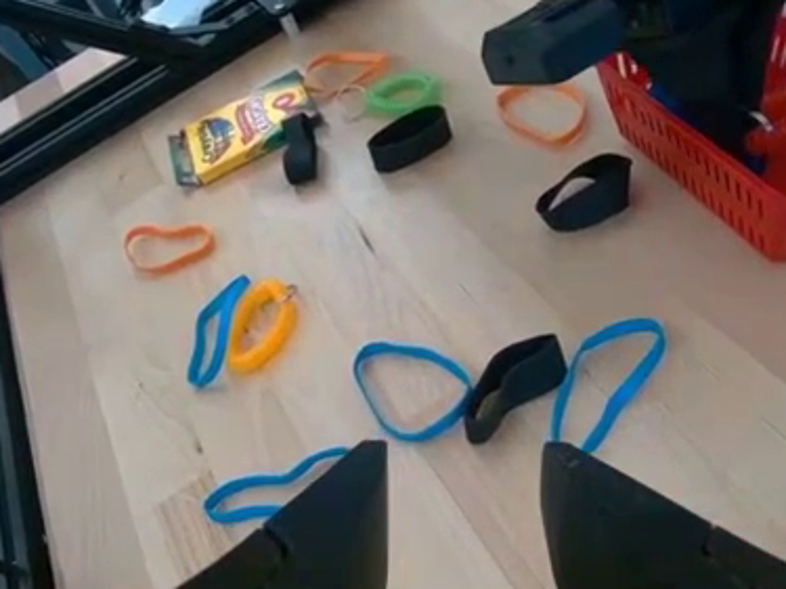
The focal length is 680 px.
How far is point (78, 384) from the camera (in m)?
0.415
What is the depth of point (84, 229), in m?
0.510
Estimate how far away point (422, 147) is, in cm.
42.6
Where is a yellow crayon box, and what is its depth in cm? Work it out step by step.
Pixel: (233, 135)
Endpoints: (172, 166), (308, 98)
Span in pixels = sqrt((308 - 172)^2 + (166 - 98)^2) = 152 px
Physical span ≈ 11.4 cm
Distance = focal length * physical span / span in pixels = 680 * 11.4 / 152 = 51.0 cm
